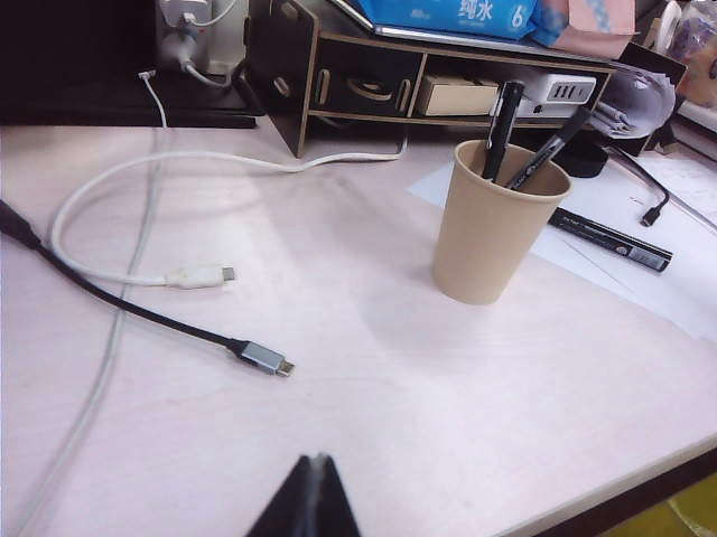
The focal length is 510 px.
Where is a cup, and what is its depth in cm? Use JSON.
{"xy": [490, 231], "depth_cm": 31.0}
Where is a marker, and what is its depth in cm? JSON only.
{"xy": [611, 237], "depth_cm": 45.1}
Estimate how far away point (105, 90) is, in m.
0.479
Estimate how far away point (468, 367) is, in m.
0.303
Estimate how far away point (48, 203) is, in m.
0.344
